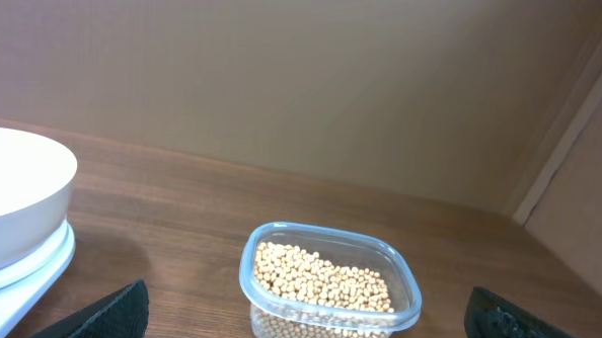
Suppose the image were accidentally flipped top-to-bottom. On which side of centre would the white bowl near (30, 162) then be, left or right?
left
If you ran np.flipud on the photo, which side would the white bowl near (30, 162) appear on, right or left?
left
